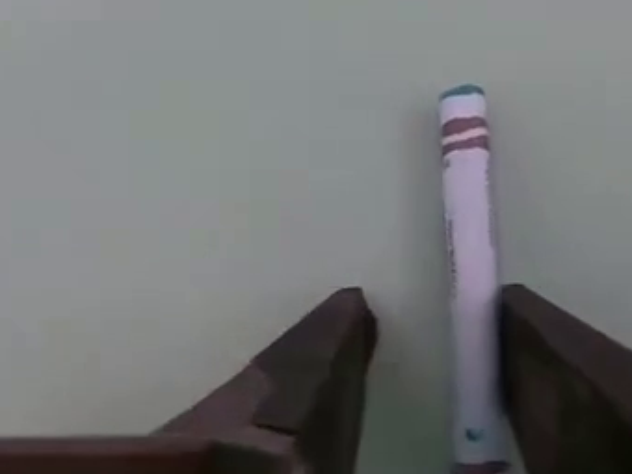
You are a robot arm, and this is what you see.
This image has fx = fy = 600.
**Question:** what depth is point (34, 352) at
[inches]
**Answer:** 4.4

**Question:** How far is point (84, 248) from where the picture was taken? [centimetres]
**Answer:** 11.5

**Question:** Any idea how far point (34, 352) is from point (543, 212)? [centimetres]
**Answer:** 9.4

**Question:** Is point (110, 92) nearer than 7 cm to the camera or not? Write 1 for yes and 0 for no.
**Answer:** 0

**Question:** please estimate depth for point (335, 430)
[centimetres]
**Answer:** 7.7

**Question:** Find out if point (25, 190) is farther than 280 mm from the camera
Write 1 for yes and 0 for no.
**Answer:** 0

